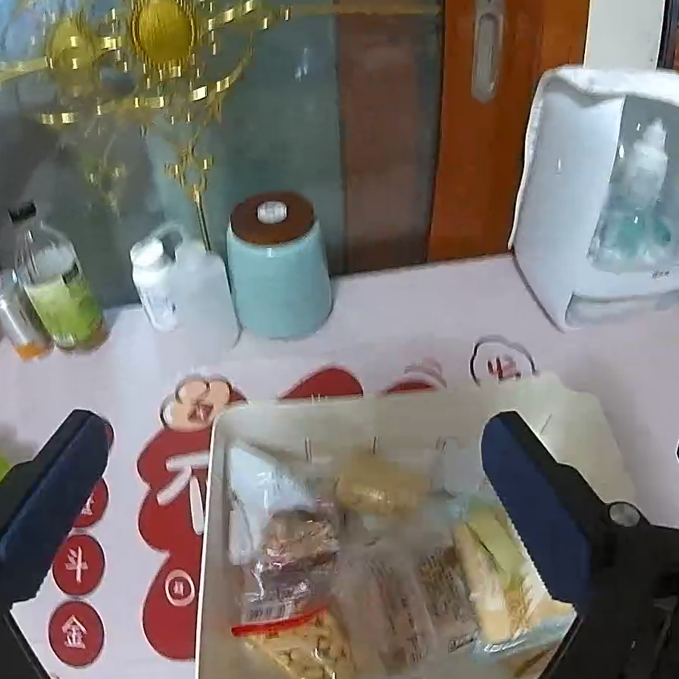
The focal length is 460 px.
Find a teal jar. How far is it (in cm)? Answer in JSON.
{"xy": [278, 267], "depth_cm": 44.6}
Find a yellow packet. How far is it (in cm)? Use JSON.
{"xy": [497, 578], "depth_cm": 25.6}
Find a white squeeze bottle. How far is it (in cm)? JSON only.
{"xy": [182, 282], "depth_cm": 44.9}
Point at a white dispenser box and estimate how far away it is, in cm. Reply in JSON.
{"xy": [626, 193], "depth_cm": 37.2}
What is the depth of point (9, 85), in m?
0.403
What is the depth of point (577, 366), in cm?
43.5
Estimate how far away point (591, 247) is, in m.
0.386
